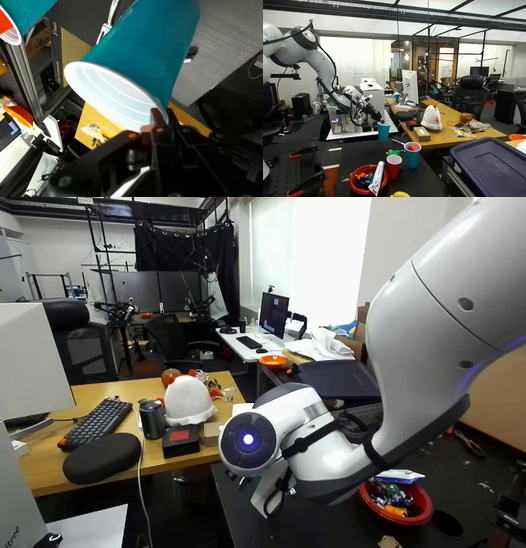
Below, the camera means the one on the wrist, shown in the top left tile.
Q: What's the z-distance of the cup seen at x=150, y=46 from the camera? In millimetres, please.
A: 156 millimetres or so.
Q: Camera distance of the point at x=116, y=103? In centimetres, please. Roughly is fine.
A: Its depth is about 21 centimetres.
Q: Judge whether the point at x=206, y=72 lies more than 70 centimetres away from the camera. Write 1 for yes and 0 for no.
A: 0
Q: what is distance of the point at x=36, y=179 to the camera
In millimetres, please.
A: 3129 millimetres from the camera.
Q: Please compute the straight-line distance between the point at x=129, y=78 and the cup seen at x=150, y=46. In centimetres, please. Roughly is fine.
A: Roughly 4 centimetres.
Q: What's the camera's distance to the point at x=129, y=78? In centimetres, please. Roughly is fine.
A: 14 centimetres from the camera.
